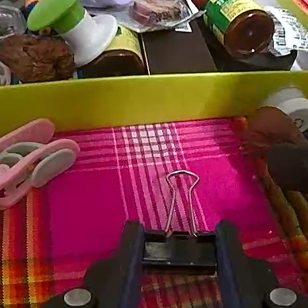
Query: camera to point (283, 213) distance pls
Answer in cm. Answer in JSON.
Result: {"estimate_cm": 15.4}
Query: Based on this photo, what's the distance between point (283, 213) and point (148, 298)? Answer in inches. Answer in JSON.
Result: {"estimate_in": 2.9}
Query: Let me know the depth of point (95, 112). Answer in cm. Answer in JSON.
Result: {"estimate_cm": 16.2}
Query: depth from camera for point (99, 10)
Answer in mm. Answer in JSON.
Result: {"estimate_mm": 175}
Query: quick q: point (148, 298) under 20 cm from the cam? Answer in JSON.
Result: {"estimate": true}
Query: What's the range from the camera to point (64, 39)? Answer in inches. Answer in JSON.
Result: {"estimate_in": 6.1}
